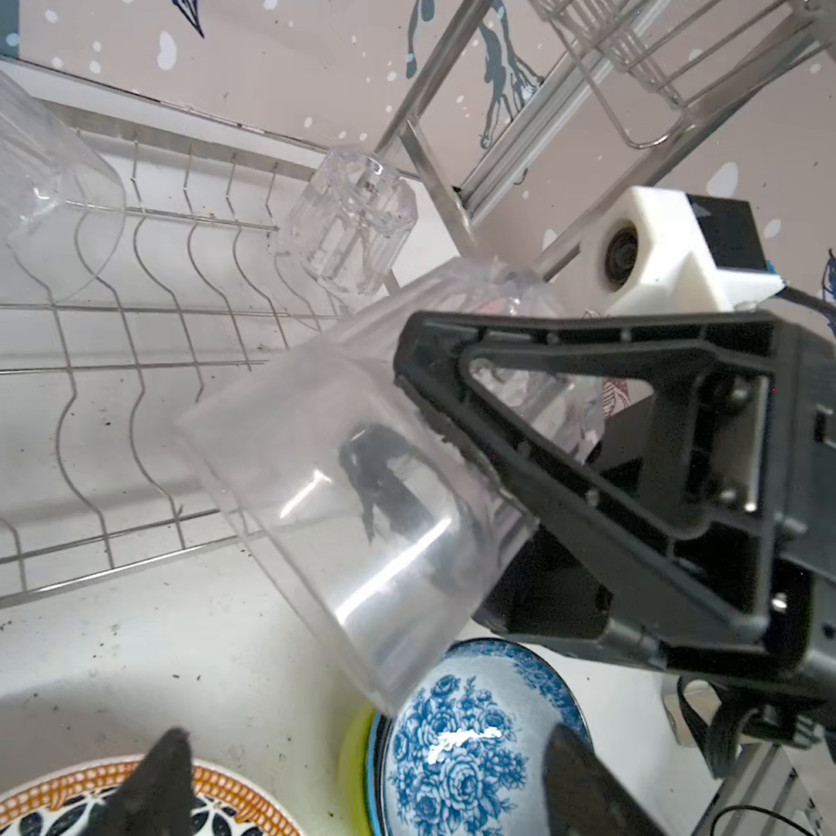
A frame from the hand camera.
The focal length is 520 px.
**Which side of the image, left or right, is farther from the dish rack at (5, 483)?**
Right.

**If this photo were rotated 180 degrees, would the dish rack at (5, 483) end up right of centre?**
Yes.

